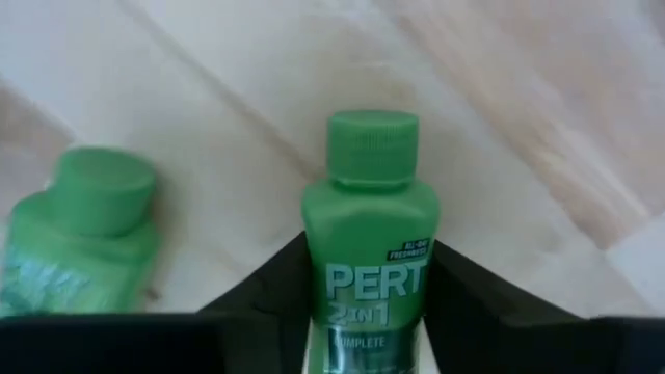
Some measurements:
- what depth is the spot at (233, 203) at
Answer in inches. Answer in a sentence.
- Judging by eye, the spot at (233, 203) is 4.1 inches from the camera.
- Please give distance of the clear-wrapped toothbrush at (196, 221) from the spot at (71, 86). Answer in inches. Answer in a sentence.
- I don't see the clear-wrapped toothbrush anywhere in the frame.
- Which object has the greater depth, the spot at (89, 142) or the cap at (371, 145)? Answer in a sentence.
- Of the spot at (89, 142) and the cap at (371, 145), the camera is farther from the spot at (89, 142).
